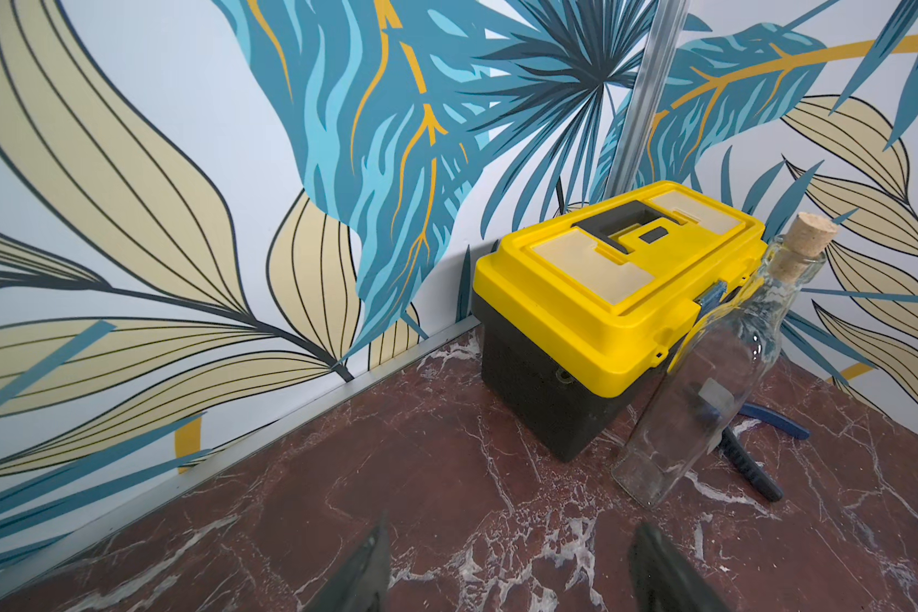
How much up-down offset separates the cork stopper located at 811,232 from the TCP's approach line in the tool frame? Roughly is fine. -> Viewed through the wrist-mounted camera, the cork stopper located at 811,232 is displaced vertically from the gripper's boresight by 4cm up.
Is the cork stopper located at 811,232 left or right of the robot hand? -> With respect to the fingers, the cork stopper located at 811,232 is located on the right.
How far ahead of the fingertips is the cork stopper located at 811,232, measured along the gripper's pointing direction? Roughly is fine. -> The forward distance from the fingertips along the approach axis to the cork stopper located at 811,232 is 15cm.
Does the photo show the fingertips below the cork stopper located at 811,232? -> Yes.
